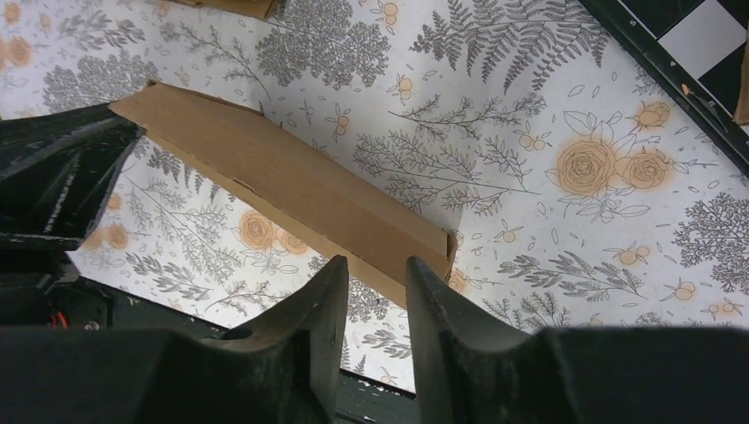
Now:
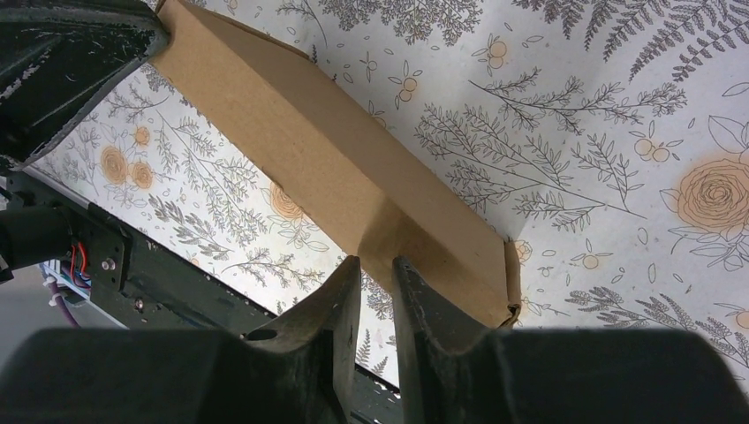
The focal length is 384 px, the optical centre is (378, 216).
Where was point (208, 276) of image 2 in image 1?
[192, 318]
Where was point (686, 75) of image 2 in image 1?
[541, 85]
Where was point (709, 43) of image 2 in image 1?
[550, 61]
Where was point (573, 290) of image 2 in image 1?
[501, 262]
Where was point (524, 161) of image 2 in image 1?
[442, 166]
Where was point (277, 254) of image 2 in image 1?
[254, 284]
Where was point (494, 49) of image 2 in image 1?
[402, 85]
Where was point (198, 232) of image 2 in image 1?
[177, 279]
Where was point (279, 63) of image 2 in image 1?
[235, 119]
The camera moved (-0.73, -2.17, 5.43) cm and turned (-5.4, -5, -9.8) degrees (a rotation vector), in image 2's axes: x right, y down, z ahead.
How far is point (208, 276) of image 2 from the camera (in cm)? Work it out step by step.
Match in image 1: (192, 318)
Lens distortion: small
Corrected for the turn = (192, 318) rotated by (5.4, 5, 9.8) degrees = (224, 249)
Shift in y = 249 - 276 = -27 px
Pixels from centre = 249 - 216 = 33 px
Depth = (focal length * move down - pixels from centre * move ahead) / shift = (384 * (-2.17) - 33 * 5.43) / (-27) = (-833.28 - 179.19) / (-27) = -1012.47 / (-27) = 37.5 cm
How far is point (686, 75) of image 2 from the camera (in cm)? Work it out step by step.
Match in image 1: (541, 85)
Lens distortion: small
Corrected for the turn = (541, 85) rotated by (5.4, 5, 9.8) degrees = (614, 72)
Shift in x = 614 - 686 = -72 px
Pixels from centre = 614 - 378 = 236 px
Depth = (focal length * move right - pixels from centre * move ahead) / shift = (384 * (-0.73) - 236 * 5.43) / (-72) = (-280.32 - 1281.48) / (-72) = -1561.8 / (-72) = 21.7 cm
